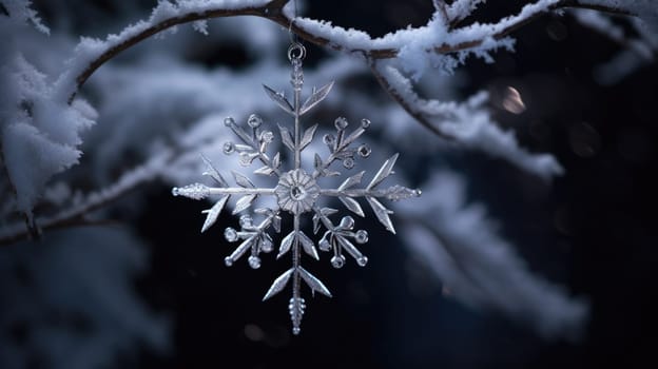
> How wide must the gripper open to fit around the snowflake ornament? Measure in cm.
9.7 centimeters
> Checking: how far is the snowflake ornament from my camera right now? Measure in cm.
34.0 centimeters
